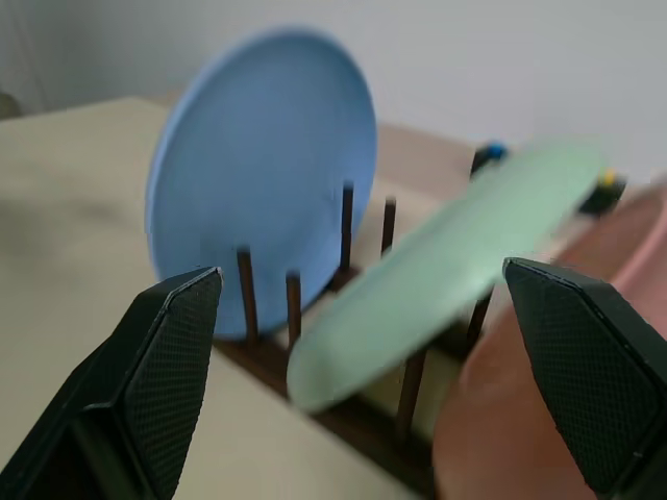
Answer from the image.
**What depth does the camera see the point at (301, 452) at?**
The depth of the point at (301, 452) is 219 mm.

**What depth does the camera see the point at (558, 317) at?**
The depth of the point at (558, 317) is 79 mm.

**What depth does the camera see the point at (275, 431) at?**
The depth of the point at (275, 431) is 230 mm.

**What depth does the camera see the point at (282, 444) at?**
The depth of the point at (282, 444) is 223 mm.

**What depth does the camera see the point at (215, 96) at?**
The depth of the point at (215, 96) is 213 mm.

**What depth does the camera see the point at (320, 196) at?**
The depth of the point at (320, 196) is 321 mm.

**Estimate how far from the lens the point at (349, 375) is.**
The camera sees the point at (349, 375) at a depth of 141 mm.

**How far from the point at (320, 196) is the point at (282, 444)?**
Measured in 3D, the distance from the point at (282, 444) to the point at (320, 196) is 178 mm.

